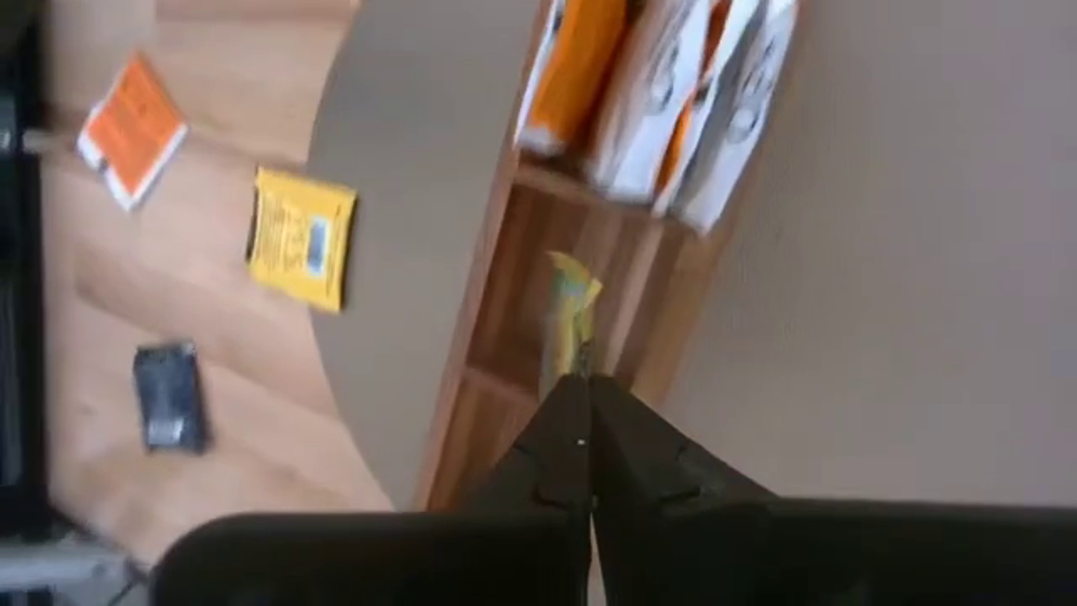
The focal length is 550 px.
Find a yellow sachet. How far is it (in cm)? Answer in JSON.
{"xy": [300, 226], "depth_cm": 29.1}
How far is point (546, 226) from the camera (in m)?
0.23
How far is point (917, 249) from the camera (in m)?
0.18
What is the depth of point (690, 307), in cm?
17.3
